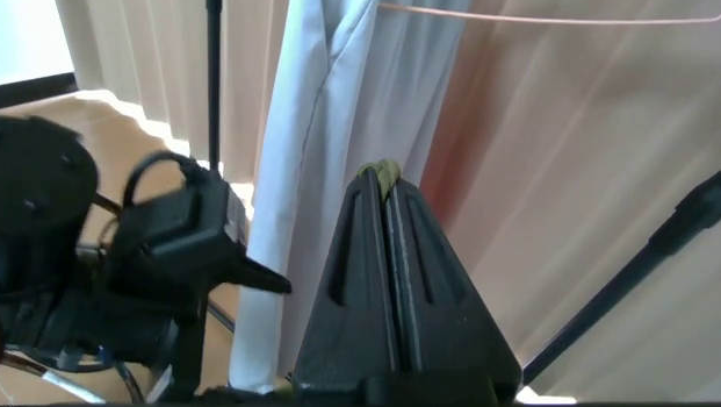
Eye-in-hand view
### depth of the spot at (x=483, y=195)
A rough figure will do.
81 cm

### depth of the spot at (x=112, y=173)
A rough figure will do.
119 cm

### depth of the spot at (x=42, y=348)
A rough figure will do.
23 cm

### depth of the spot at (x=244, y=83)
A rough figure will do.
97 cm

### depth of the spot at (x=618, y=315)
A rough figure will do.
81 cm

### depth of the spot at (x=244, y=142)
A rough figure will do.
110 cm

